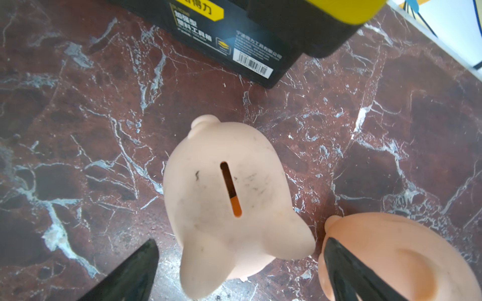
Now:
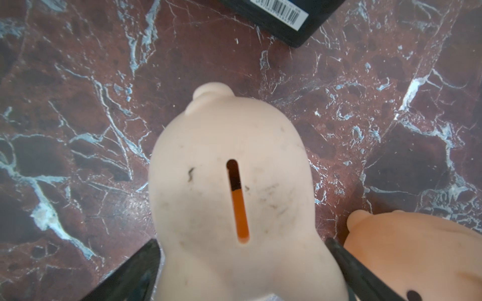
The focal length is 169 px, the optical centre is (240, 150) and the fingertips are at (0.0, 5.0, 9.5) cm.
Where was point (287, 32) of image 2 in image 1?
[261, 79]
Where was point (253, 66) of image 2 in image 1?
[238, 102]
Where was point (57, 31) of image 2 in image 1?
[84, 82]
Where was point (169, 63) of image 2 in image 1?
[171, 102]
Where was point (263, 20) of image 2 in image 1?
[243, 71]
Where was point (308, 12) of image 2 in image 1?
[272, 68]
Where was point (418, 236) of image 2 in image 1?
[371, 227]
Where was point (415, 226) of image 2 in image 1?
[371, 220]
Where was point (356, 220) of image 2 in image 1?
[330, 223]
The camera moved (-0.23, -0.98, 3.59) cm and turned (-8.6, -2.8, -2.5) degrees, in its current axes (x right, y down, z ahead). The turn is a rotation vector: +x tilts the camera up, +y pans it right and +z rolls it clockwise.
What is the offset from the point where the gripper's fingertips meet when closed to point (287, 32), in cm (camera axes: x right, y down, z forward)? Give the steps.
In image 1: (261, 79)
Lens distortion: small
Corrected for the turn = (261, 79) rotated by (8.6, 2.8, 2.5) degrees = (275, 47)
Shift in y = 47 - 32 = 15 px
Pixels from centre = 47 - 150 = -103 px
Depth = (focal length · move down - pixels from centre · move ahead) / shift = (169 · (-0.98) - (-103) · 3.59) / 15 = (-165.62 - (-369.77)) / 15 = 204.15 / 15 = 13.6 cm
Right of the camera ≈ 3.8 cm
Down from the camera ≈ -8.9 cm
From the fingertips = (right, down, depth) - fingertips = (3.8, -8.9, 13.6) - (0.0, 5.0, 9.5) = (3.8, -13.9, 4.1) cm
Is that point where the fingertips would close? no
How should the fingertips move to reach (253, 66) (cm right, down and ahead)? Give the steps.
In image 1: (238, 102)
Lens distortion: small
Corrected for the turn = (238, 102) rotated by (8.6, 2.8, 2.5) degrees = (249, 73)
Shift in y = 73 - 66 = 7 px, too small to triangulate
Depth ≈ 16.0 cm
Right of the camera ≈ 1.3 cm
Down from the camera ≈ -7.5 cm
From the fingertips = (right, down, depth) - fingertips = (1.3, -7.5, 16.0) - (0.0, 5.0, 9.5) = (1.3, -12.5, 6.5) cm
Is that point where the fingertips would close? no
